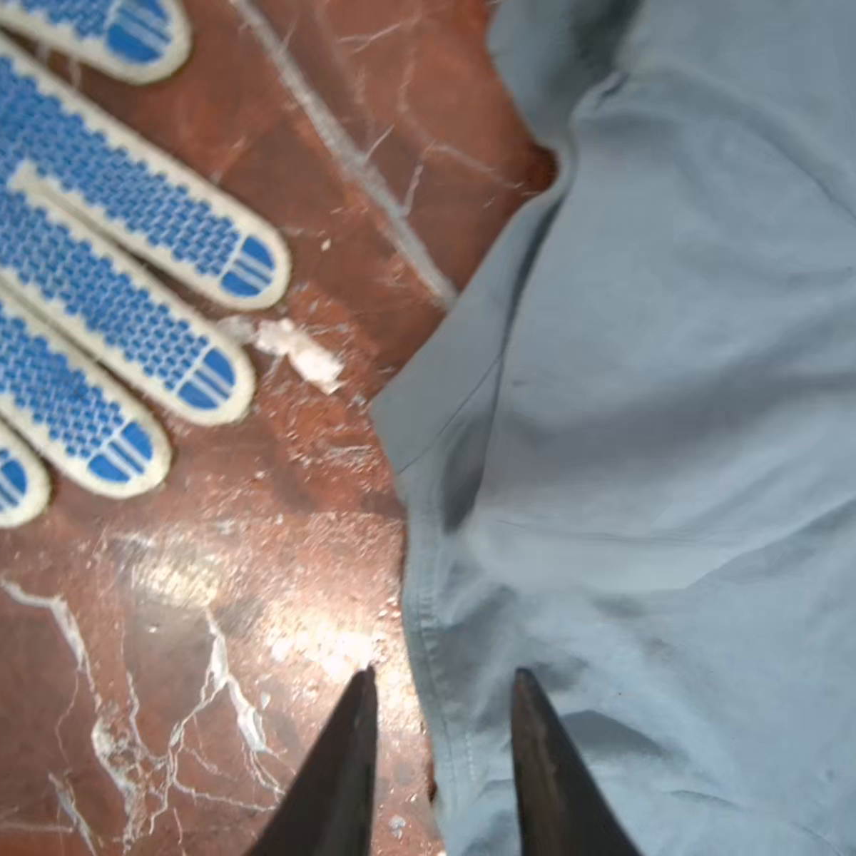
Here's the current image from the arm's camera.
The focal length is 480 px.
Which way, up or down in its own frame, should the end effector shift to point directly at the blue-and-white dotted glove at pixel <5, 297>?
up
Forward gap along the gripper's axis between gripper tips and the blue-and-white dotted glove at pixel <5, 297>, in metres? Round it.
approx. 0.09 metres
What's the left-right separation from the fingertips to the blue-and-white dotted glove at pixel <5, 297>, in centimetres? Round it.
left 13 centimetres
